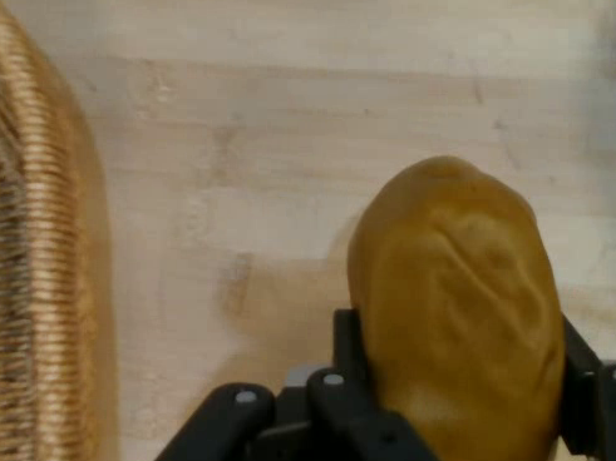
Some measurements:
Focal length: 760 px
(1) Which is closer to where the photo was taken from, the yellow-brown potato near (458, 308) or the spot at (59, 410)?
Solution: the yellow-brown potato near (458, 308)
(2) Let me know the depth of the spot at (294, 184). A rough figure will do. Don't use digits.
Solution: two hundred eighty-seven millimetres
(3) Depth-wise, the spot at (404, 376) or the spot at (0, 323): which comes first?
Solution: the spot at (404, 376)
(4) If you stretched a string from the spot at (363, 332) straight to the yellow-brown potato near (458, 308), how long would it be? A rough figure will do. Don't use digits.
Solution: twenty-two millimetres
